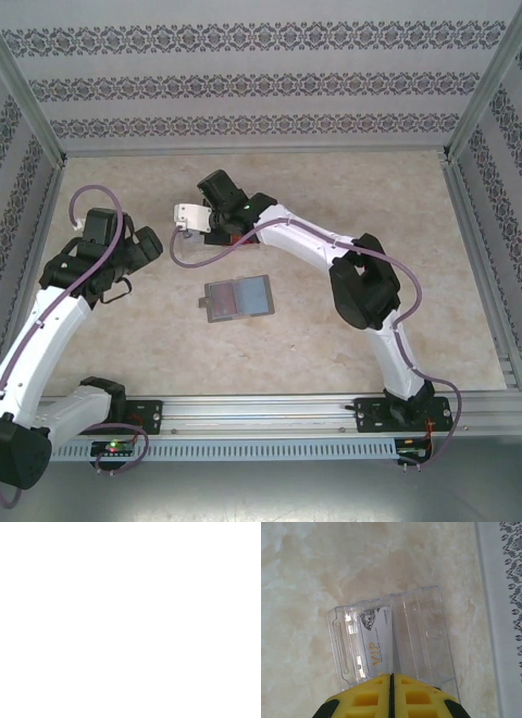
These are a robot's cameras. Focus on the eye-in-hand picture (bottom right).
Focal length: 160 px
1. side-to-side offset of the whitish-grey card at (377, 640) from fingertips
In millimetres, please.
Left 16 millimetres.
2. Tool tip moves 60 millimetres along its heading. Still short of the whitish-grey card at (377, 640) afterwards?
Yes.
